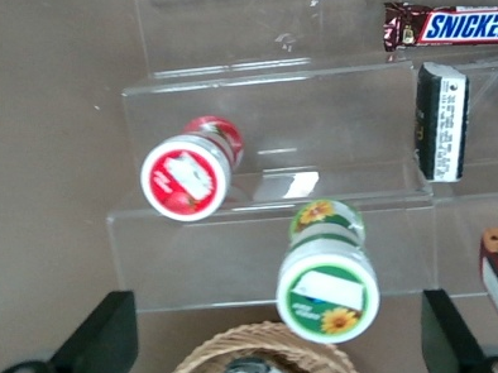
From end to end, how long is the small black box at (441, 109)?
Approx. 7.9 centimeters
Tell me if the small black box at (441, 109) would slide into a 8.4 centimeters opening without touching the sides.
Yes
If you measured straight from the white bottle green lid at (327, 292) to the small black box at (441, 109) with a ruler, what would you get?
Approx. 14.4 centimeters
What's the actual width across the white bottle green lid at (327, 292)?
Approx. 5.5 centimeters
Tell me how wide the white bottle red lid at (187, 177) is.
Approx. 5.3 centimeters
